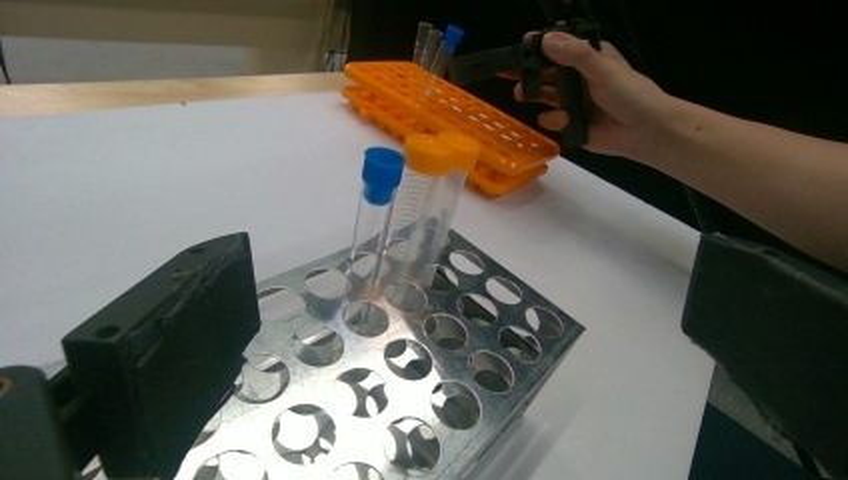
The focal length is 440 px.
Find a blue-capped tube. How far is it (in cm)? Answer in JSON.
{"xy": [385, 165], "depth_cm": 16.5}
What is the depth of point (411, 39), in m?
1.429
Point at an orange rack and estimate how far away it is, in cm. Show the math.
Location: (411, 103)
Edges: (345, 68), (536, 177)
Size in pixels = sqrt((536 - 345)^2 + (177 - 68)^2) = 220 px
Actual size ≈ 24.9 cm
Depth = focal length * actual size / size in pixels = 440 * 24.9 / 220 = 49.8 cm
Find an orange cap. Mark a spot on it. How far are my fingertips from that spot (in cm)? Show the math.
Where the fingertips would meet: at (462, 247), depth ≈ 11.2 cm
Orange cap: at (429, 153), depth ≈ 17.9 cm
Forward = object depth - fingertip depth = 17.9 - 11.2 = 6.7 cm
Right of the fingertips ≈ -0.8 cm
Down from the fingertips ≈ -3.8 cm
Straight-line distance = sqrt(forward^2 + right^2 + down^2) = sqrt(6.7^2 + (-0.8)^2 + (-3.8)^2) = 7.7 cm
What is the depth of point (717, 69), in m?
0.851
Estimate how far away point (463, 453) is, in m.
0.140
